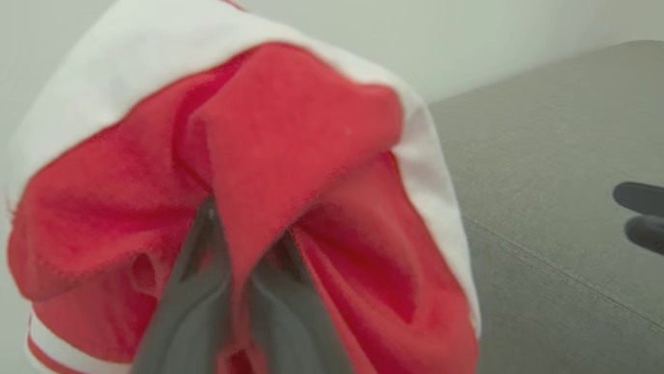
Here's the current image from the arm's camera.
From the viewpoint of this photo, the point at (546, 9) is 0.955 m away.
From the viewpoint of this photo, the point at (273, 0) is 0.540 m away.
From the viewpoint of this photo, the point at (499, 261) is 0.492 m away.
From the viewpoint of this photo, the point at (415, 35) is 0.737 m away.
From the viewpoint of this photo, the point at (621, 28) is 1.275 m away.
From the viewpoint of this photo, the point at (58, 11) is 0.387 m away.
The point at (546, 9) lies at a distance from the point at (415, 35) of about 0.371 m.
